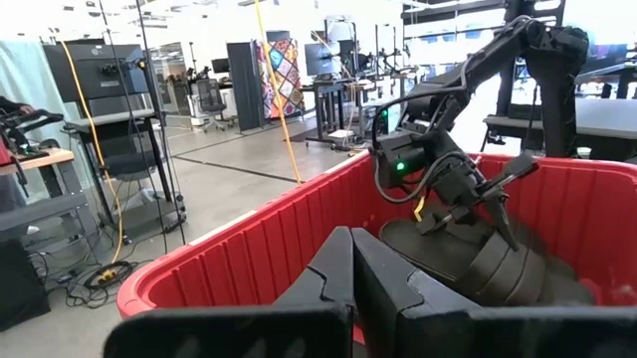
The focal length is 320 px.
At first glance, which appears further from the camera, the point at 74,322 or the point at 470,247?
the point at 74,322

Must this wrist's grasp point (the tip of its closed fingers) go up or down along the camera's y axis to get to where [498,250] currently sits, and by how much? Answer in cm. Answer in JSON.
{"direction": "down", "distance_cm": 7.3}

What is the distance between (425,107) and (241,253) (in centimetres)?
32.7

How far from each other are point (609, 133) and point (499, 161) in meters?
0.609

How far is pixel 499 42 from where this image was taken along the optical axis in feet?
1.561

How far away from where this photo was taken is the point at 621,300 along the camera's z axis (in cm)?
41.5

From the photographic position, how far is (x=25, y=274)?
1.865 meters

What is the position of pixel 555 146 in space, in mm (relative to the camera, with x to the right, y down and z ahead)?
(436, -66, 592)

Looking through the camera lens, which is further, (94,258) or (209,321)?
(94,258)

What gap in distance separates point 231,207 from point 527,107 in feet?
8.357

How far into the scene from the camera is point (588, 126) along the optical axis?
3.058 feet

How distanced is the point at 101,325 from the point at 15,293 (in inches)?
21.87

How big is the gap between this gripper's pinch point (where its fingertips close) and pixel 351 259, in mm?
29

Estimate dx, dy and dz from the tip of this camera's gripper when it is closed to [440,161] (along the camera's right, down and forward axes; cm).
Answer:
(15.2, -4.7, 32.7)

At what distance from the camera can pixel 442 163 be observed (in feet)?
1.467

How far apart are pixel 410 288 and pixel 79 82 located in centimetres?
240.7

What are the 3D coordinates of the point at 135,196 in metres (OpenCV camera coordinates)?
(-1.739, 0.134, 3.006)

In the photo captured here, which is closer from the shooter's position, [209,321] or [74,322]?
[209,321]

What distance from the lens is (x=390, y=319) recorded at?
0.065 metres

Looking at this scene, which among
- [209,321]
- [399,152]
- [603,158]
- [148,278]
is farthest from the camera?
[603,158]

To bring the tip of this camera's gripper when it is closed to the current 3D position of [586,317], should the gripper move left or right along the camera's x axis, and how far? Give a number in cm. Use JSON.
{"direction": "right", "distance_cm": 1.9}

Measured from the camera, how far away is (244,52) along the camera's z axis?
215.61 inches

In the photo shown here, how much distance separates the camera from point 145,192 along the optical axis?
9.867ft

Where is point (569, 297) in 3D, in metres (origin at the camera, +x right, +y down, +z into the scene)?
(0.351, 0.164, 0.450)

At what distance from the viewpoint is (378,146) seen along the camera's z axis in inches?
19.05

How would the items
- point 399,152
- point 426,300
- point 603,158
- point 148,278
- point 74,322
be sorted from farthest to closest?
1. point 74,322
2. point 603,158
3. point 399,152
4. point 148,278
5. point 426,300

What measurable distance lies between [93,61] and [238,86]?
3817mm
